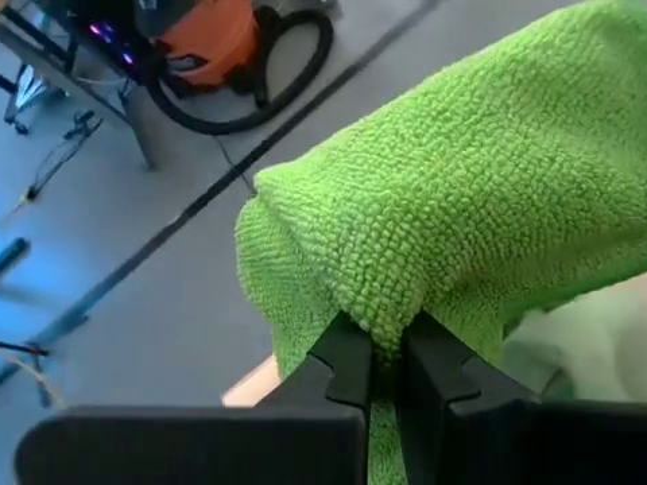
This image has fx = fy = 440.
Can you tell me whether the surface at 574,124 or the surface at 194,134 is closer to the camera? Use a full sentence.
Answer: Weighing the surface at 574,124 against the surface at 194,134 for camera distance, the nearer is the surface at 574,124.
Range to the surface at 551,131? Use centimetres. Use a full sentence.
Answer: Judging by eye, the surface at 551,131 is 10.1 cm from the camera.
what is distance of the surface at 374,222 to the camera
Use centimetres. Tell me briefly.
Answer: The depth at the surface at 374,222 is 8.8 cm.
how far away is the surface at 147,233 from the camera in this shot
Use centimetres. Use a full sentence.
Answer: Measured from the camera, the surface at 147,233 is 207.2 cm away.
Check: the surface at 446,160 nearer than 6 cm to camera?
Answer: no
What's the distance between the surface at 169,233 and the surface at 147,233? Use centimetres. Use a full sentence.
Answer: The vector from the surface at 169,233 to the surface at 147,233 has a length of 14.4 cm.
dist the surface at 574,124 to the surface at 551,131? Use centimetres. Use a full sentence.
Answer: Between the surface at 574,124 and the surface at 551,131, the distance is 0.8 cm.
